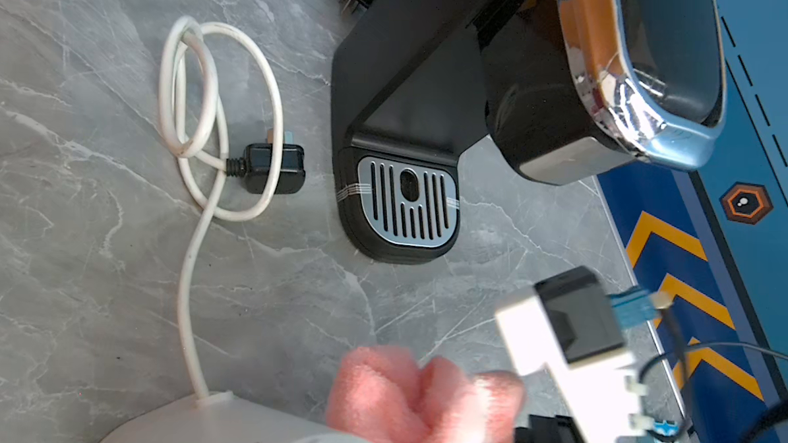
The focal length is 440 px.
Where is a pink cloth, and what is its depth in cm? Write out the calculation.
Pixel: (436, 415)
Opposite edges: (331, 394), (513, 436)
Size in pixels = √((513 - 331)² + (436 - 394)²) = 187 px
Physical size ≈ 9.0 cm
Distance = focal length · physical size / size in pixels = 440 · 9.0 / 187 = 21.2 cm
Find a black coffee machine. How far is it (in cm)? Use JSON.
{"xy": [537, 33], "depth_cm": 22.4}
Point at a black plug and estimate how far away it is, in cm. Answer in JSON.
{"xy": [246, 168], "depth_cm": 31.6}
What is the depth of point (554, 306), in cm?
19.6
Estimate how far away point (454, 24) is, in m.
0.261
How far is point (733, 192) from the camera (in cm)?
51.6
